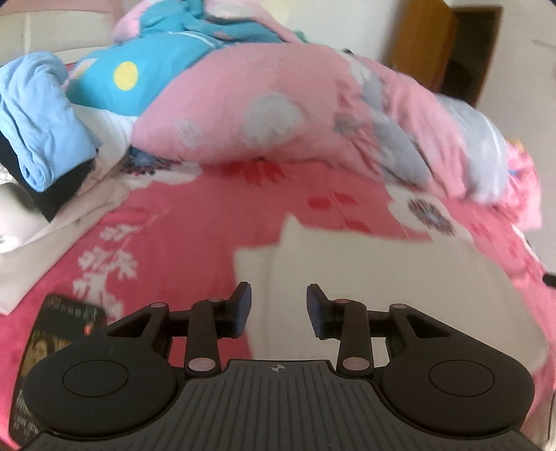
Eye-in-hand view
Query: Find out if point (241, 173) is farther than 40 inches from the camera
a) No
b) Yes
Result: a)
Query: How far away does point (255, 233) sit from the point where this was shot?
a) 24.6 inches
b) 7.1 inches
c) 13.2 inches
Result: c)
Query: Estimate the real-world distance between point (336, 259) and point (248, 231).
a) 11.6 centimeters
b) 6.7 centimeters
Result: a)
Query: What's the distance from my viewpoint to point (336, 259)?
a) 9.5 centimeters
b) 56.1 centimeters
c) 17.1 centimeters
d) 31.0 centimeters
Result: d)
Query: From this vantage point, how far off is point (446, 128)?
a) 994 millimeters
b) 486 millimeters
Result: b)
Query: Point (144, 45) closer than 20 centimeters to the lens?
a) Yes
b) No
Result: b)
